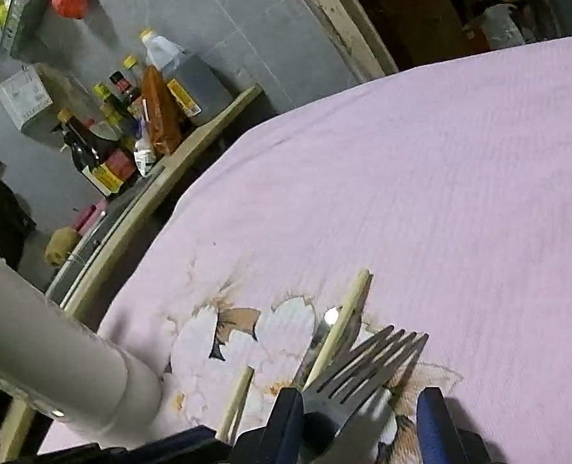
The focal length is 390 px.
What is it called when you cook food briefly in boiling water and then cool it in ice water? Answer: Blanching
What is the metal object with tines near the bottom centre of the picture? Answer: A fork
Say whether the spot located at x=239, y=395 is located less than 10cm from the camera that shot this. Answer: no
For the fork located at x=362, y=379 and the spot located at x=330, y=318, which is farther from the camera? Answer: Farther: the spot located at x=330, y=318
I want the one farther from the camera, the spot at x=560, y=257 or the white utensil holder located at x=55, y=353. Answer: The white utensil holder located at x=55, y=353.
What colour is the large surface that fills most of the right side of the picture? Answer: Pale pink
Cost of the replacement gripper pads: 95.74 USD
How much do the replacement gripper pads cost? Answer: The replacement gripper pads cost 95.74 USD.
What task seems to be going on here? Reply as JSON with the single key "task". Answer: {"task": "handling eating utensils"}
